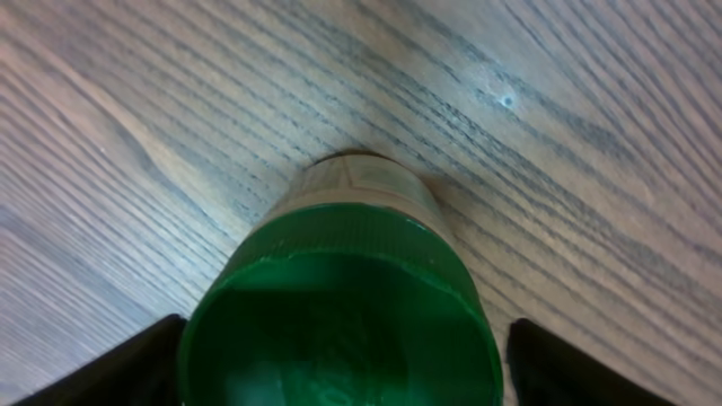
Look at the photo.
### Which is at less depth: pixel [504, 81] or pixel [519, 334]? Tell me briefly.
Pixel [519, 334], I think.

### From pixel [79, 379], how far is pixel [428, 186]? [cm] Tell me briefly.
It's about 11.6 cm.

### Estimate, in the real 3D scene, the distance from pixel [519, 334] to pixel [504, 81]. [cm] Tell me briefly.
approx 8.6 cm

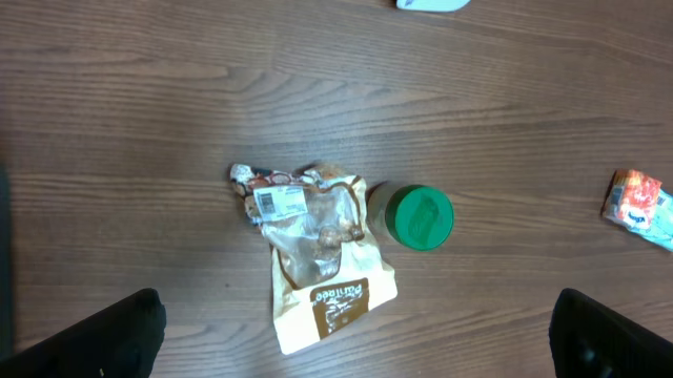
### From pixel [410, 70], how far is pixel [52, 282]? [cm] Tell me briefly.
It's about 45.2 cm.

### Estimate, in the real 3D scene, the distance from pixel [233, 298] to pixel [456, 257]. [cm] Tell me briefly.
approx 28.5 cm

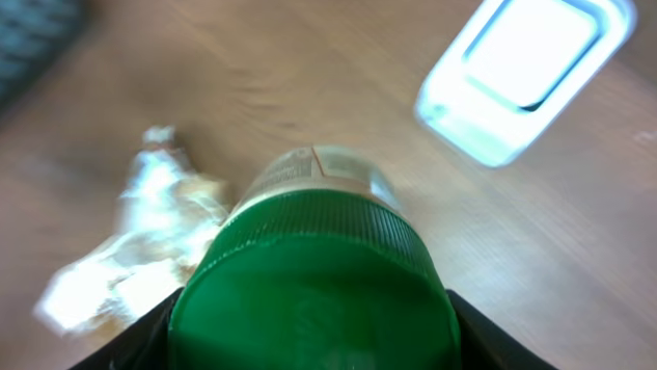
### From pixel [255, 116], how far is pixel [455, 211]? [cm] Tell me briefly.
It's about 22.2 cm.

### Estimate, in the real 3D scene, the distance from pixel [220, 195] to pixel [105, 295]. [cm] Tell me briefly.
approx 14.7 cm

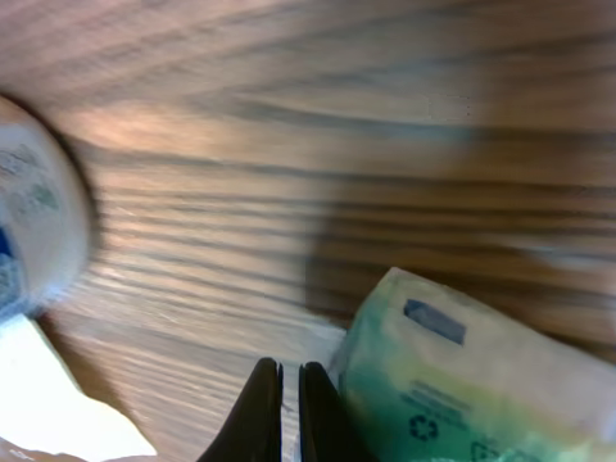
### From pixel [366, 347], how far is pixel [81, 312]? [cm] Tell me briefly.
It's about 11.3 cm.

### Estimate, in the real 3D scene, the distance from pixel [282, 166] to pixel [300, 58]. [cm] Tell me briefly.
approx 2.3 cm

